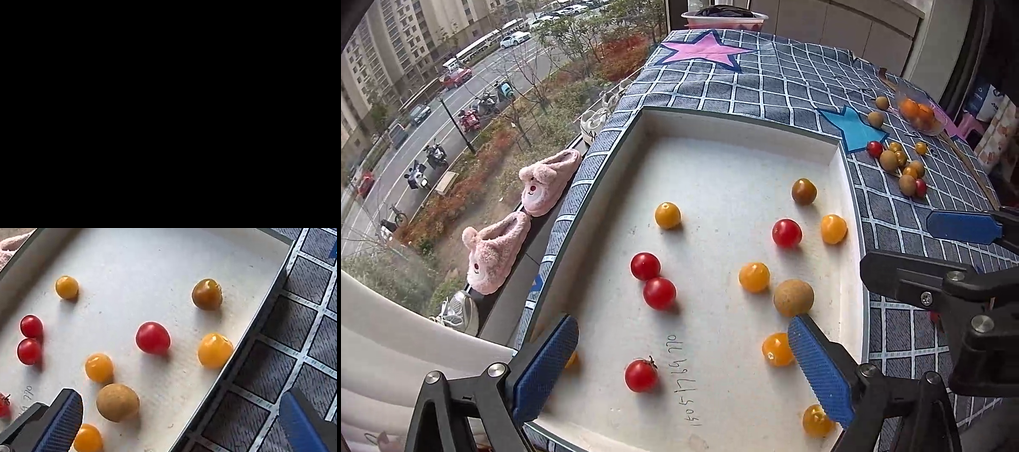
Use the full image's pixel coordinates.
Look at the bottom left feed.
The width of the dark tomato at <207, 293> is 0.9 in.
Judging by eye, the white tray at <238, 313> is 8.5 in from the camera.
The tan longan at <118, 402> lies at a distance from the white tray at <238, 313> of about 4.3 in.
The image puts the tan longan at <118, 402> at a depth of 6.9 in.
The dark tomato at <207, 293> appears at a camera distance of 8.1 in.
